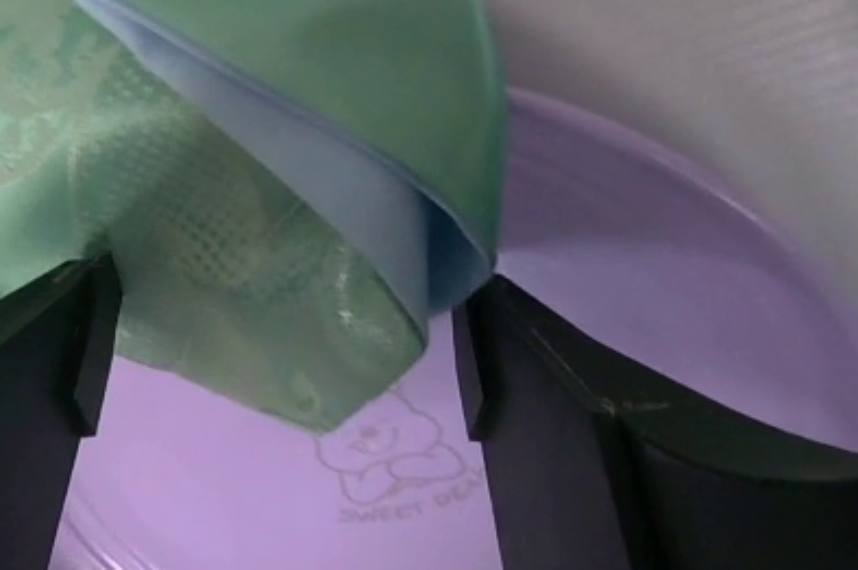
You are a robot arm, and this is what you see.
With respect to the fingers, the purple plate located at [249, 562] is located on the left.
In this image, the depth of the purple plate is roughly 8.5 inches.
